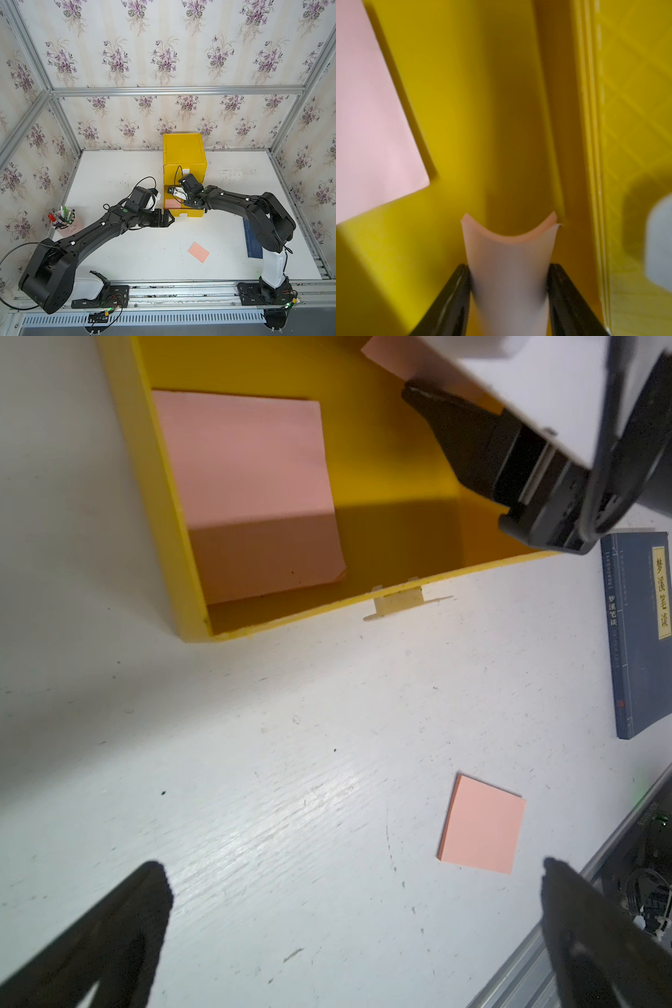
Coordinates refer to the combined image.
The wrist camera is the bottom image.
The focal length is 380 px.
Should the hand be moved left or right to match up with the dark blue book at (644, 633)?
right
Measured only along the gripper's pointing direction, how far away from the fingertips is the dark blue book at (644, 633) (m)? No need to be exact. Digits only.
0.30
